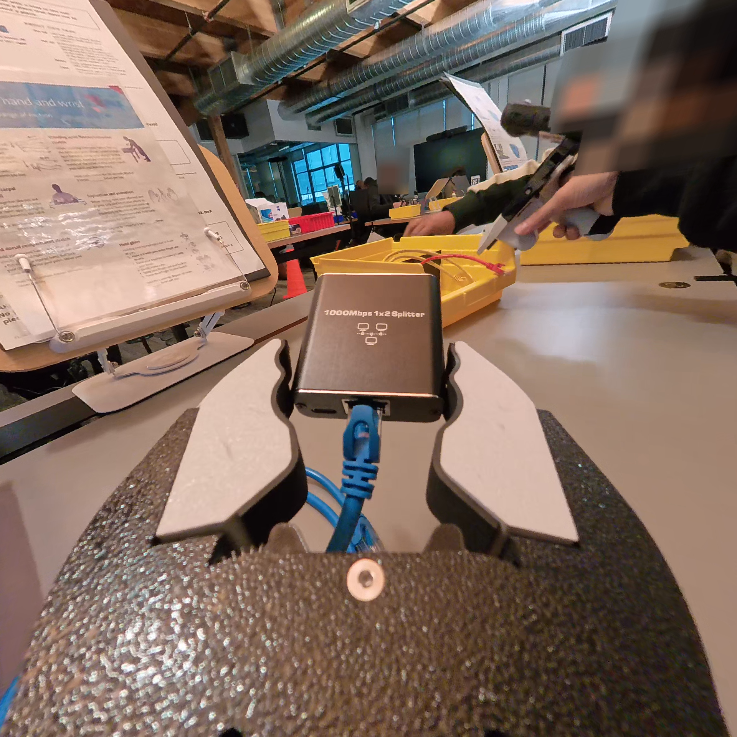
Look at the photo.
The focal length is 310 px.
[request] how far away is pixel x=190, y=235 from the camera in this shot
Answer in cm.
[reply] 40.5
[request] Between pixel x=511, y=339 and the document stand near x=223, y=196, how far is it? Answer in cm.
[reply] 44.8
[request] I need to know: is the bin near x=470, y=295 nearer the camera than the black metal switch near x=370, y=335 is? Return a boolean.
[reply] false
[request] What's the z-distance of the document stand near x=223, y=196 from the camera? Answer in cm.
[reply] 44.7
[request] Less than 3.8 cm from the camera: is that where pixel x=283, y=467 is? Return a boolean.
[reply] false
